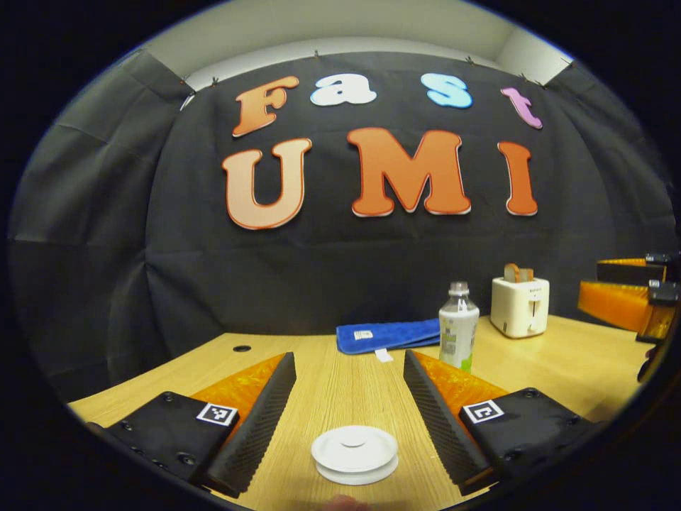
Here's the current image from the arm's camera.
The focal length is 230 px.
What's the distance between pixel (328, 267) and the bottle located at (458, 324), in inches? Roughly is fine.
19 in.
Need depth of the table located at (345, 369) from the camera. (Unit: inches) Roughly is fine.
19 in.
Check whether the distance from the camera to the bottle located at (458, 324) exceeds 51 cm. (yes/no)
No.
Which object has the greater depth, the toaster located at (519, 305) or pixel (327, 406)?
The toaster located at (519, 305).
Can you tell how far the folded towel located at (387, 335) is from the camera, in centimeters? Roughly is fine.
61 cm.
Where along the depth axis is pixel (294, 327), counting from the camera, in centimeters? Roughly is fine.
75 cm.
